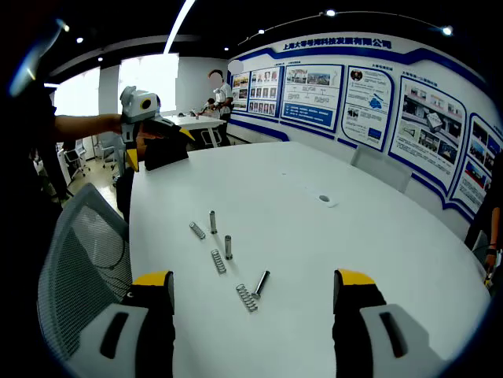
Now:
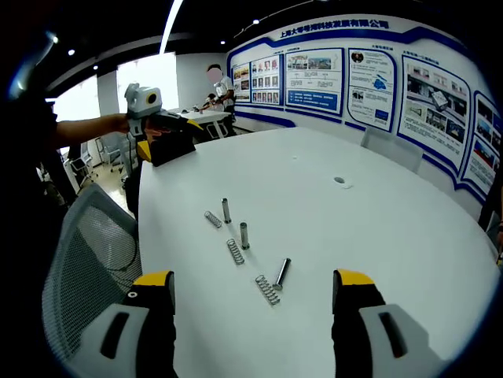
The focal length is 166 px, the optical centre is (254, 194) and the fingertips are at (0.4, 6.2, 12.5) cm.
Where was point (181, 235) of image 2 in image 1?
[168, 243]
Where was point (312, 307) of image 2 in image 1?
[287, 316]
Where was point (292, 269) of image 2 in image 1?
[270, 280]
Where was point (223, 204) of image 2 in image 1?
[211, 216]
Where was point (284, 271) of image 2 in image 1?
[262, 282]
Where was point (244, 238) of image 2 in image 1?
[227, 249]
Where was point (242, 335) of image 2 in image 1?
[222, 337]
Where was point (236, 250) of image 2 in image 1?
[219, 259]
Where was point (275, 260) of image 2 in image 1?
[255, 271]
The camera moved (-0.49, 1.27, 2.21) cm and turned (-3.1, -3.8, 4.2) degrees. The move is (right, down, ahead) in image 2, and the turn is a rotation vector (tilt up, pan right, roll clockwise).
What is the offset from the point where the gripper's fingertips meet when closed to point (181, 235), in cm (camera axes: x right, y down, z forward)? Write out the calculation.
Same point in image 1: (168, 243)
Lens distortion: too large to triangulate
Estimated depth ≈ 32.3 cm
Right of the camera ≈ -15.7 cm
Down from the camera ≈ 8.7 cm
From the fingertips = (right, down, depth) - fingertips = (-15.7, 8.7, 32.3) - (0.4, 6.2, 12.5) = (-16.1, 2.5, 19.8) cm
Would the fingertips close on that exact spot? no
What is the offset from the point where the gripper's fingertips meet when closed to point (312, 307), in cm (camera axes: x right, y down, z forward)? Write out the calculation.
Same point in image 1: (287, 316)
Lens distortion: too large to triangulate
Estimated depth ≈ 19.6 cm
Right of the camera ≈ 8.7 cm
Down from the camera ≈ 16.8 cm
From the fingertips = (right, down, depth) - fingertips = (8.7, 16.8, 19.6) - (0.4, 6.2, 12.5) = (8.3, 10.6, 7.1) cm
Would the fingertips close on that exact spot? no
